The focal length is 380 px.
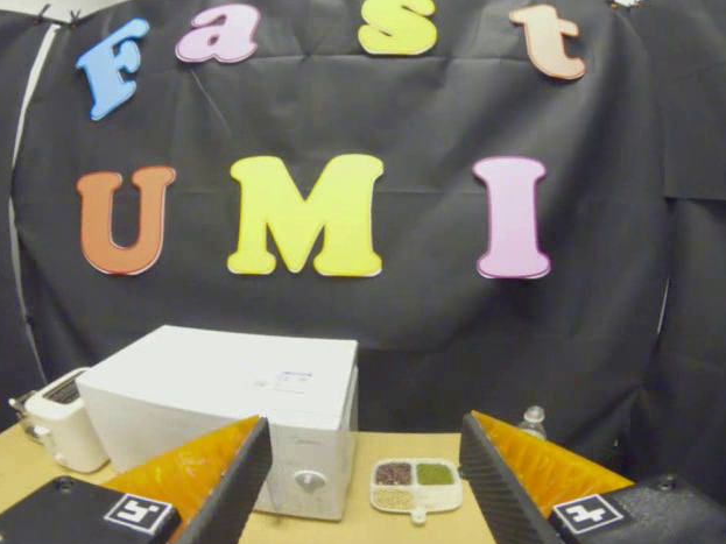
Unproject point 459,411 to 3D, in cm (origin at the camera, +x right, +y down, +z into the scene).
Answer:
(24.6, 38.7, 87.6)

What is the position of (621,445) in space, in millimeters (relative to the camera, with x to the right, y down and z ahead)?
(774, 548, 824)

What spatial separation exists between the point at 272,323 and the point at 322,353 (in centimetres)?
23.6

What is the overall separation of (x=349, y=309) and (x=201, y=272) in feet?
1.206

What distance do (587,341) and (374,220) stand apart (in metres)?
0.613

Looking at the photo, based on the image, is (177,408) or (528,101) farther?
(528,101)

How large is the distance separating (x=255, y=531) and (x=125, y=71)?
120.2 cm

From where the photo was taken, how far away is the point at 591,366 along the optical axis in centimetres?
82.6

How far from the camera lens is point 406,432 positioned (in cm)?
89.5

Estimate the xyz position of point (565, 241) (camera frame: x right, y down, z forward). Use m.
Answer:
(0.460, -0.088, 0.786)

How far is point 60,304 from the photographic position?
73.3 cm

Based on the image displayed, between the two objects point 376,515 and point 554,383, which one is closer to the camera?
point 376,515

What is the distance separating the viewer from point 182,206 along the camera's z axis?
0.836 meters

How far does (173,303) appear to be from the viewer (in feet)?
2.809

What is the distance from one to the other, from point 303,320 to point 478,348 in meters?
0.412

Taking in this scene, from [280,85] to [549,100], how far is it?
2.015 ft

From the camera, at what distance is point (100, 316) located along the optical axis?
782 mm

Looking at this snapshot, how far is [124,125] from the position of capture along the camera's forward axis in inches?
30.60

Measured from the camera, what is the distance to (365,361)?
2.857 feet

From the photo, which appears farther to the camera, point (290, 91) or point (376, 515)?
point (290, 91)

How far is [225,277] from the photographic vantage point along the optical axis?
2.834 feet
